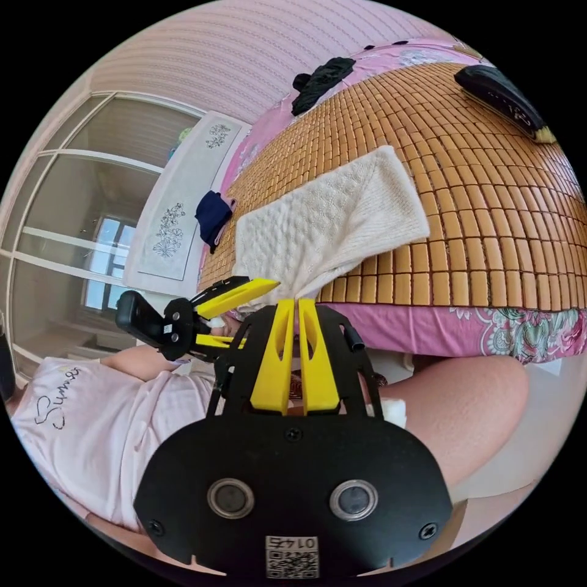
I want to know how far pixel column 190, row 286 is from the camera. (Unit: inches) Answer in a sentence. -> I'd estimate 34.8 in.
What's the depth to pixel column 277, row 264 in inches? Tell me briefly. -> Roughly 12.0 in.
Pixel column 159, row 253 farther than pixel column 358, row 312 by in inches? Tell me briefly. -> Around 22.5 in deeper.
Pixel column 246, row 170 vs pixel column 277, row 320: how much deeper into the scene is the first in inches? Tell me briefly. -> About 23.6 in further away.
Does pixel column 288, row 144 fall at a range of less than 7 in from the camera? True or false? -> False.
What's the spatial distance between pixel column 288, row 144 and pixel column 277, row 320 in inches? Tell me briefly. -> ~24.2 in
